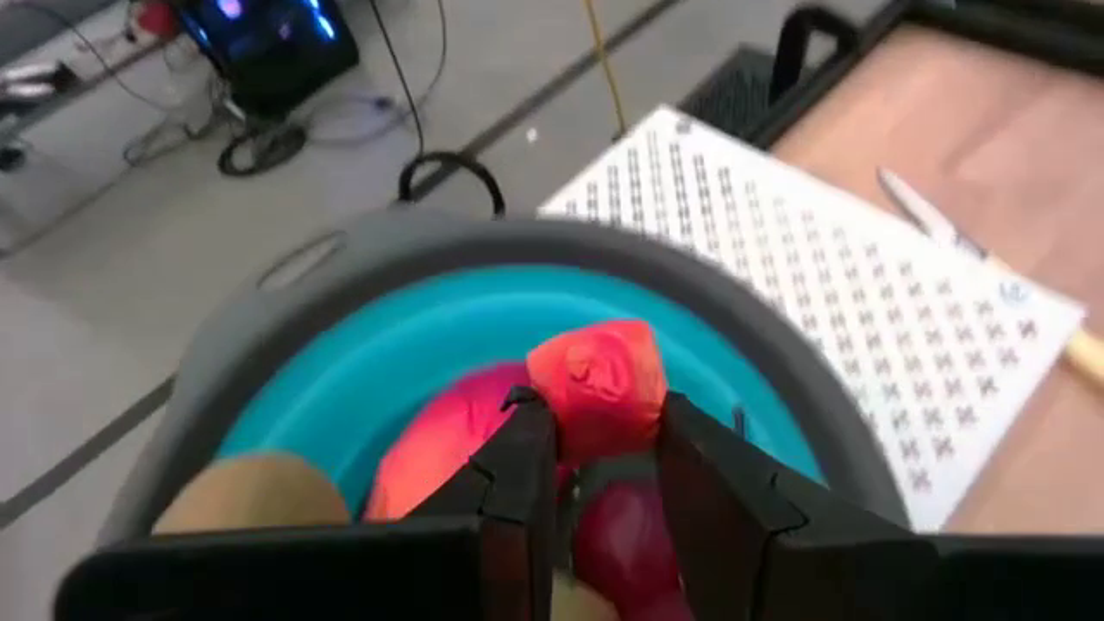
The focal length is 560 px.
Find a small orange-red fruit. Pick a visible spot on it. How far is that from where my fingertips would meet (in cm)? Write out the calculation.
Where the fingertips would meet: at (608, 414), depth ≈ 11.0 cm
Small orange-red fruit: at (599, 383), depth ≈ 9.7 cm
Forward = object depth - fingertip depth = 9.7 - 11.0 = -1.3 cm
Right of the fingertips ≈ -0.3 cm
Down from the fingertips ≈ -0.7 cm
Straight-line distance = √(forward² + right² + down²) = √((-1.3)² + (-0.3)² + (-0.7)²) = 1.5 cm
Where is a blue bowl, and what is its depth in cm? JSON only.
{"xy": [382, 364], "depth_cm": 20.0}
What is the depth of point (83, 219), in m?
2.116
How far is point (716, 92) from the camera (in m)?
0.949
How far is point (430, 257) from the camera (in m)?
0.188
